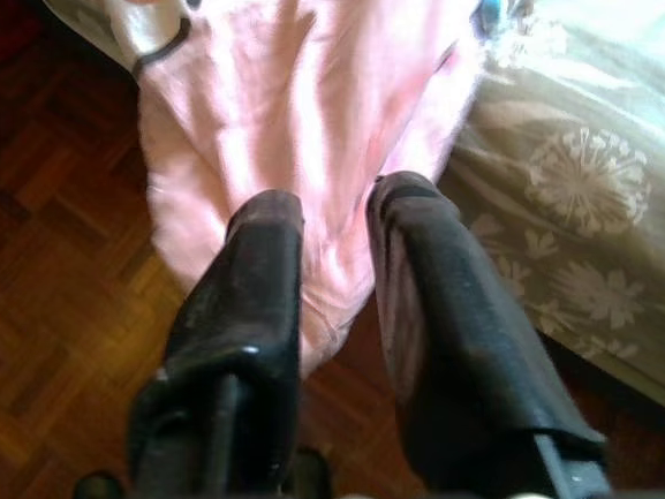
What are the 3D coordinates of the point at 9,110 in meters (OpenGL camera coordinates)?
(-0.607, 0.262, -0.828)

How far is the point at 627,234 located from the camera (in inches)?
14.92

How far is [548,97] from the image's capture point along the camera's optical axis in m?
0.36

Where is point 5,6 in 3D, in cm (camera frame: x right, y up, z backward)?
(-58.2, 43.2, -77.8)

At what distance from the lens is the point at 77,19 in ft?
1.76

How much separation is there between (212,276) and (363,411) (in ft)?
2.32

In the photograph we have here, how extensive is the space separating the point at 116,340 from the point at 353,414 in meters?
0.40

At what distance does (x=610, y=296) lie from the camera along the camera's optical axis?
1.497 ft

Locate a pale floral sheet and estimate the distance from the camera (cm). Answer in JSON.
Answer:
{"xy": [575, 182], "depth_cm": 37.2}

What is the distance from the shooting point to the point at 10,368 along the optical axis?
2.349 feet

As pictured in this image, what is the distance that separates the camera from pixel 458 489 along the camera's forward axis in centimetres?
8.0

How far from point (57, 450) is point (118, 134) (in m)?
0.54

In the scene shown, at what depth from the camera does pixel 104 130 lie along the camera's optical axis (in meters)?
0.83

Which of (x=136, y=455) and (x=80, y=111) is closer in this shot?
(x=136, y=455)

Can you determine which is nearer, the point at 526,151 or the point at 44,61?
the point at 526,151

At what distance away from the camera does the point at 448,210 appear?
80mm

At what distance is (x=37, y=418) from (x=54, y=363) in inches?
3.25

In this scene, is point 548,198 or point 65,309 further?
point 65,309
